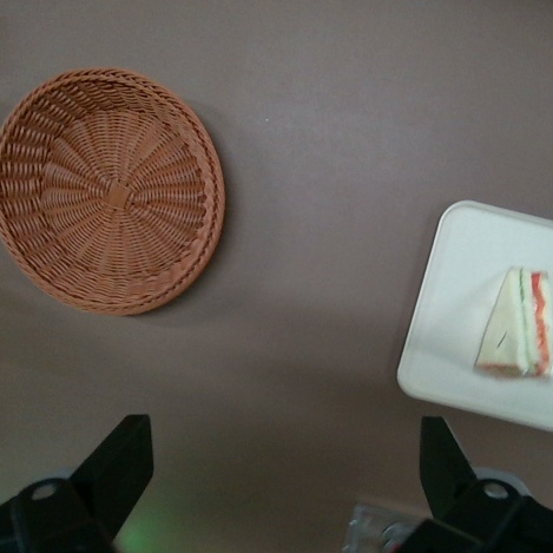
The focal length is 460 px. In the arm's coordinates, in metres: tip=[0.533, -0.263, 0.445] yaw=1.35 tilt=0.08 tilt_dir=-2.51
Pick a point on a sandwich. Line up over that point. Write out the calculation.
Sandwich: pixel (514, 341)
Going straight down, the gripper lands at: (332, 277)
Error right in the picture ≈ 0.213 m
Error up in the picture ≈ -0.066 m
Picture right, in the arm's axes = (cos(yaw), sin(yaw)) = (cos(1.35), sin(1.35)) = (0.219, 0.976)
Picture up, in the arm's axes = (-sin(yaw), cos(yaw)) = (-0.976, 0.219)
Move = error right × picture right + error up × picture up = 0.213 × (0.219, 0.976) + (-0.066) × (-0.976, 0.219) = (0.111, 0.193) m
Target = tip + move = (0.533, -0.263) + (0.111, 0.193) = (0.644, -0.070) m
Length of the move = √(0.111² + 0.193²) = 0.223 m
Lined up before moving (within 0.02 m)? 0.223 ≥ 0.02, so no
